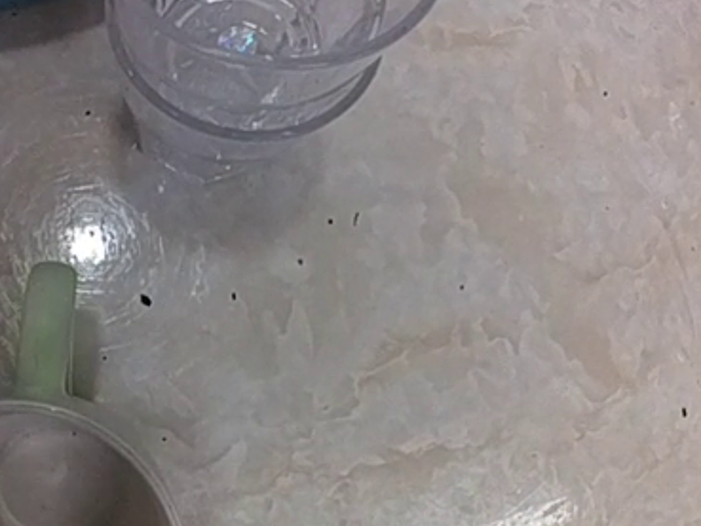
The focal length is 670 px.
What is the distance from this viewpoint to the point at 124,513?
0.687 ft

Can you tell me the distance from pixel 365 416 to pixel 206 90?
0.528ft

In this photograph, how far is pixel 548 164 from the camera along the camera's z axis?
12.59 inches

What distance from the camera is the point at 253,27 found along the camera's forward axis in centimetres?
21.5

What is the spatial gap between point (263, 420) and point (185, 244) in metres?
0.076

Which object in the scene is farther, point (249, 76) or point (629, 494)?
point (629, 494)

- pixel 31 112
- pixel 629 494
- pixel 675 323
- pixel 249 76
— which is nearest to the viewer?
pixel 249 76

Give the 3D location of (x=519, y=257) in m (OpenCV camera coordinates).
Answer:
(0.079, -0.003, 0.307)

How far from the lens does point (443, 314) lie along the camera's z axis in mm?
290

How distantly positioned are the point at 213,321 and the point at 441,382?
101 mm

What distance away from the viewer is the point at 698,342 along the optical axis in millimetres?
343

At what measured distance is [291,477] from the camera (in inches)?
10.20

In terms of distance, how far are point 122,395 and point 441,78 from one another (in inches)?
7.80

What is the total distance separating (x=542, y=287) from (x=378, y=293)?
84mm

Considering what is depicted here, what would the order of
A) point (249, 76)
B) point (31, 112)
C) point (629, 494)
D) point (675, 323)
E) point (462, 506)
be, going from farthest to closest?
point (675, 323), point (629, 494), point (462, 506), point (31, 112), point (249, 76)

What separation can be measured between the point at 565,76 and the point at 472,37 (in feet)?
0.188

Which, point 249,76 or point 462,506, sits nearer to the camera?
point 249,76

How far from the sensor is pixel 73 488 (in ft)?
0.740

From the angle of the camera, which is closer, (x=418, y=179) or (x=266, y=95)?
(x=266, y=95)

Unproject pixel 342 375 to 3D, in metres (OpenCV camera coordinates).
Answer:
(-0.003, 0.046, 0.272)

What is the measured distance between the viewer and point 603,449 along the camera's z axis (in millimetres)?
312

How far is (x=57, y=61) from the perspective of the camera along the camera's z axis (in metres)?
0.247

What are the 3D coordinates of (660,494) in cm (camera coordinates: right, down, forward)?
(16.8, 12.5, 32.3)
